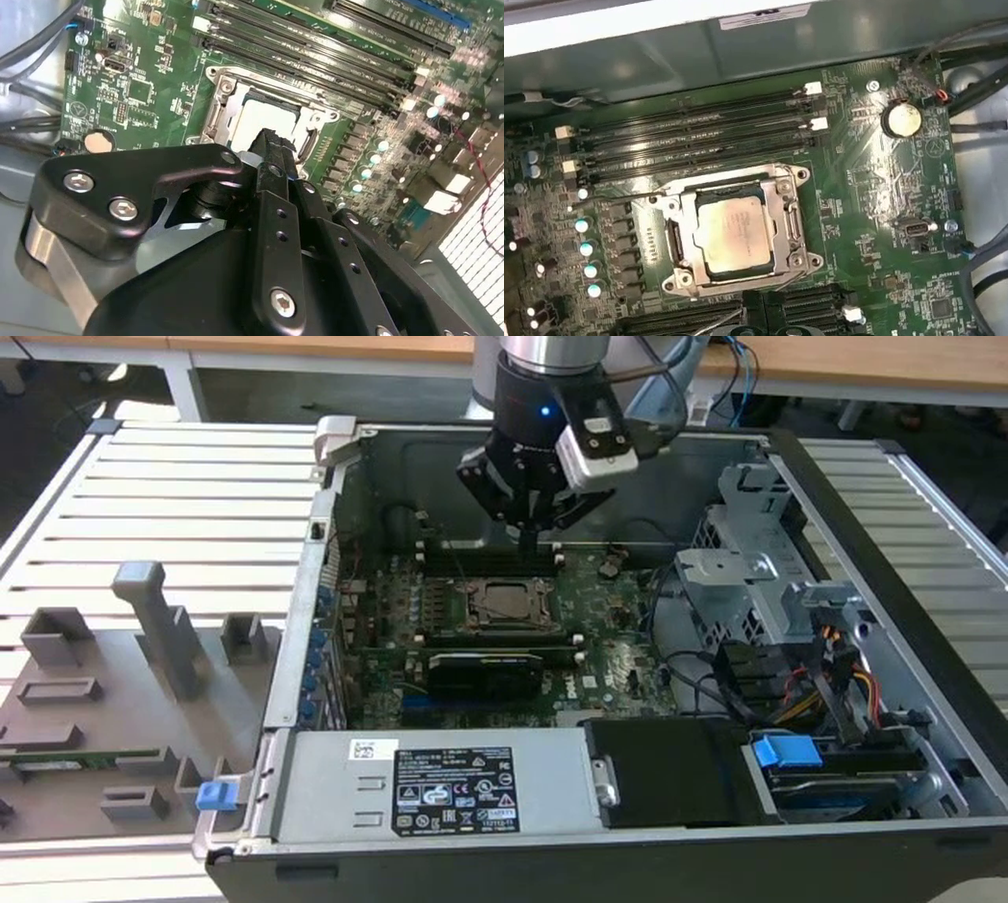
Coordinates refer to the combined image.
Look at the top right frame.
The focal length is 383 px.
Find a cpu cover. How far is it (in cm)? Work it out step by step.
Location: (794, 214)
Endpoints: (667, 240), (800, 220)
Size in pixels = √((800 − 667)² + (240 − 220)²) = 134 px
Real size ≈ 8.2 cm
Distance from the camera = focal length × real size ÷ size in pixels = 383 × 8.2 ÷ 134 = 23.4 cm
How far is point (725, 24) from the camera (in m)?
0.129
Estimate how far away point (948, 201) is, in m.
0.238
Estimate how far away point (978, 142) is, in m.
0.250
